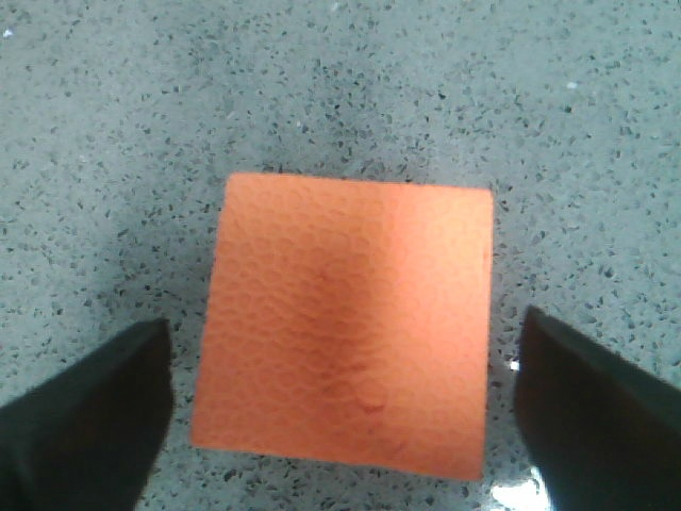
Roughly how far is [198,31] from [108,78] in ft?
0.125

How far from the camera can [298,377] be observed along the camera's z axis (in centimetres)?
10.7

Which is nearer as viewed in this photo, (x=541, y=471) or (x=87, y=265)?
(x=541, y=471)

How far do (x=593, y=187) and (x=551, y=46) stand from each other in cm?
5.2

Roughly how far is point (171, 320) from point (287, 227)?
0.268 ft

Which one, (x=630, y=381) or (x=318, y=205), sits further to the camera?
(x=318, y=205)

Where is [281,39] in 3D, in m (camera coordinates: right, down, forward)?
(-0.022, -0.070, 0.192)

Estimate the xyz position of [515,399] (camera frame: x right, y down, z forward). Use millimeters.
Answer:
(35, 34, 106)

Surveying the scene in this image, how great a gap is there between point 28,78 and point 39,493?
18.3cm

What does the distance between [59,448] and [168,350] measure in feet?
0.113

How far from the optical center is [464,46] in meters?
0.184

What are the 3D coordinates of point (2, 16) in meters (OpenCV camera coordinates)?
(-0.134, -0.085, 0.207)

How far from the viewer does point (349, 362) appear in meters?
0.106

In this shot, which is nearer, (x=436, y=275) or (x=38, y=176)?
(x=436, y=275)

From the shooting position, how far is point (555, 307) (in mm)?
163

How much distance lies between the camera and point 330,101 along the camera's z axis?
0.608 feet

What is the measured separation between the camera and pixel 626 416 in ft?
0.244

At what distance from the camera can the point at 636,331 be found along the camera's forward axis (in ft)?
0.524

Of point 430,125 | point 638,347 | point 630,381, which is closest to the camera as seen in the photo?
point 630,381

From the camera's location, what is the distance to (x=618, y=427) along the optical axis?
76 mm

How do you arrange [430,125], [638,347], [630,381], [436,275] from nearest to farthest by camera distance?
[630,381] → [436,275] → [638,347] → [430,125]

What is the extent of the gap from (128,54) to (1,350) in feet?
0.374

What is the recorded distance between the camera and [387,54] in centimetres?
18.7
